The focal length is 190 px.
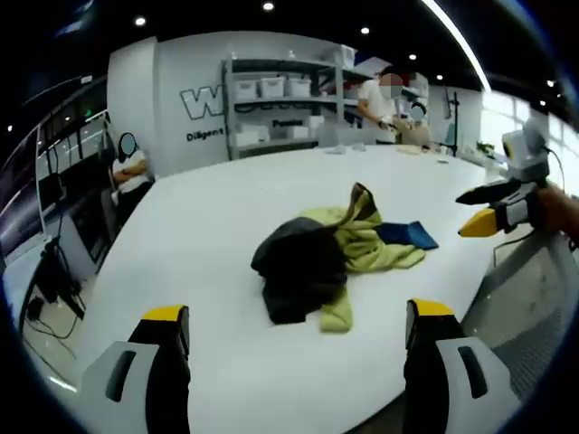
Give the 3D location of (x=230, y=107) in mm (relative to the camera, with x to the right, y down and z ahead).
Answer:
(-677, -1177, 1749)

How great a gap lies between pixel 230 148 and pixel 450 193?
2.63 meters

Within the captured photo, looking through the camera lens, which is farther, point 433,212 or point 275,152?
point 275,152

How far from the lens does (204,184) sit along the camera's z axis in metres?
0.70

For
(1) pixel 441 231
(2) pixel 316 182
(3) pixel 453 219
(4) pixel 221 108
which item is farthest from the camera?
(4) pixel 221 108

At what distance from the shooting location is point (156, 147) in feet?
5.87

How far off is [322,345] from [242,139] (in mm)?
2202

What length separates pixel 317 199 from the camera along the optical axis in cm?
51.3

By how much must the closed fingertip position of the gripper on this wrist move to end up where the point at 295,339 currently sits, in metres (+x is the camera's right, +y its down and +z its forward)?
(0.005, 0.087, 0.059)

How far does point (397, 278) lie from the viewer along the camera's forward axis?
24.8 centimetres

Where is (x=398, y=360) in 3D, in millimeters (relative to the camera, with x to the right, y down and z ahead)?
(114, 155, 140)

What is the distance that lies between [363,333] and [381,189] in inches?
19.20

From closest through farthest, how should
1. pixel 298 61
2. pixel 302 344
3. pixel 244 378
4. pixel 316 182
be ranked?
1. pixel 244 378
2. pixel 302 344
3. pixel 316 182
4. pixel 298 61

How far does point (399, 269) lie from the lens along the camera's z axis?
0.863 ft

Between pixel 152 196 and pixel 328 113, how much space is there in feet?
10.07

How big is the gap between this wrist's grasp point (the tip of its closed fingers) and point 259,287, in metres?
0.15

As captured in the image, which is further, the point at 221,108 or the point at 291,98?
the point at 221,108

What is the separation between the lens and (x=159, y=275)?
10.58 inches

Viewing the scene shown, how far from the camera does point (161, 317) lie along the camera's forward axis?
7.3cm

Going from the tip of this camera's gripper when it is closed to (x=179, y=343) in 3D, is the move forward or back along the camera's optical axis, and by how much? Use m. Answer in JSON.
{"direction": "back", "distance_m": 0.059}

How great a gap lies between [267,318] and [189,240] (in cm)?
25.2

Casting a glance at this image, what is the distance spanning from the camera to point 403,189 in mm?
560

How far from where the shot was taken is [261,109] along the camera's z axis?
8.208 ft

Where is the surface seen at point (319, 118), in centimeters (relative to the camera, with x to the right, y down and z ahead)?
(36.8, -135.3, 240.4)

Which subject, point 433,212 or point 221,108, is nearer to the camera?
point 433,212

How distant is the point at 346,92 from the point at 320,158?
103.76 inches

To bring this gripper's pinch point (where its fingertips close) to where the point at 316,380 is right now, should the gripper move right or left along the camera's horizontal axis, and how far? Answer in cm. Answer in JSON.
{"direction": "right", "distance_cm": 2.5}
